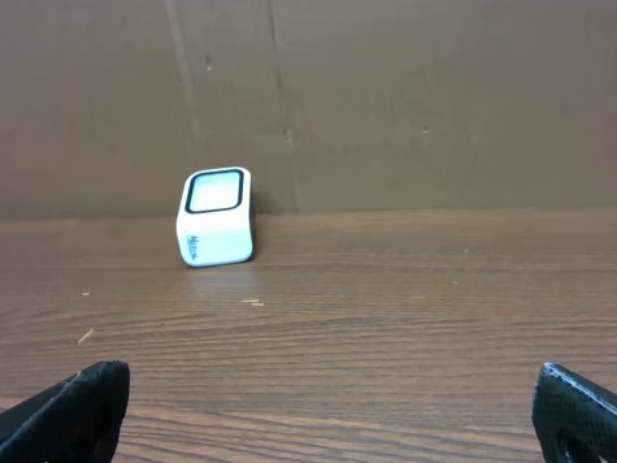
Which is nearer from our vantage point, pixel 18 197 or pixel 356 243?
pixel 356 243

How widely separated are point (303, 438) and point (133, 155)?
548 millimetres

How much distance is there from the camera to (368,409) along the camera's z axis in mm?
311

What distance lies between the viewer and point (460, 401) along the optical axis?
0.31 metres

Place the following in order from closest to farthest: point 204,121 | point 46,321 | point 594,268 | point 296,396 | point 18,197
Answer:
point 296,396 < point 594,268 < point 46,321 < point 204,121 < point 18,197

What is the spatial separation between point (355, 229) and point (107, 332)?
325 mm

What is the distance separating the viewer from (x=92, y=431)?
8.5 cm

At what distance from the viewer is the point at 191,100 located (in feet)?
2.05

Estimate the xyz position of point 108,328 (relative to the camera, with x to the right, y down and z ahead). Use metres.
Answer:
(-0.206, 0.100, 0.442)

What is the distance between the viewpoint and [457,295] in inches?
16.56

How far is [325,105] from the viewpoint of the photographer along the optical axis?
1.927 ft

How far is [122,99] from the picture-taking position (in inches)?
25.57

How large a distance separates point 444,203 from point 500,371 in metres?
0.32

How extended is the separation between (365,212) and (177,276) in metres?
0.28

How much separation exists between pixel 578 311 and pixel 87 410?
41.8 centimetres

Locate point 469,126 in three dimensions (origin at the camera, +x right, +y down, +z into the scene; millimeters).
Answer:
(217, -141, 556)

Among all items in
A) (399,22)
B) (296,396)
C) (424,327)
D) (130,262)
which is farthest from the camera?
(130,262)

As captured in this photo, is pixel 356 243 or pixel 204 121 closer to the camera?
pixel 356 243

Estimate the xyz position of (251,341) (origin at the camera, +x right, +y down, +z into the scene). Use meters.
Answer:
(-0.053, 0.103, 0.397)

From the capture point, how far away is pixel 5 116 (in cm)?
70.9

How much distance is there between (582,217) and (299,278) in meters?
0.38

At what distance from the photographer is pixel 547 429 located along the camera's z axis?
87 mm

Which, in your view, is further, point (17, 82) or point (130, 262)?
point (17, 82)
